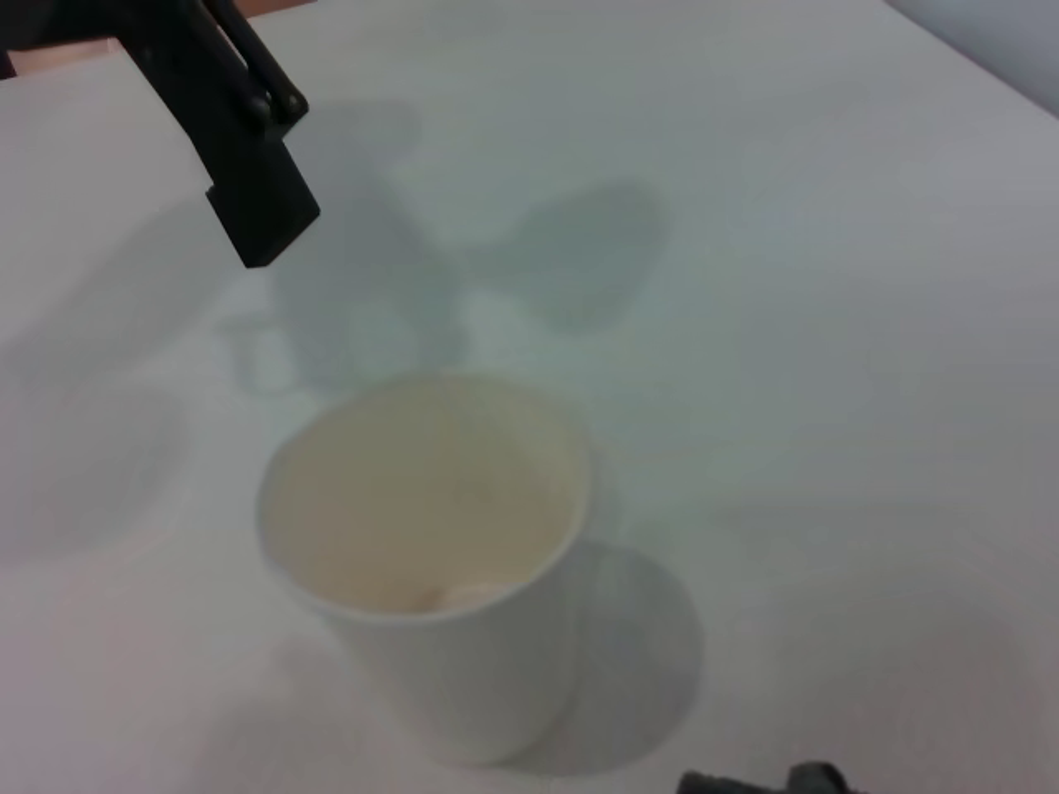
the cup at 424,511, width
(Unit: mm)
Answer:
69 mm
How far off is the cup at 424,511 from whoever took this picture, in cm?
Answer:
26.6 cm
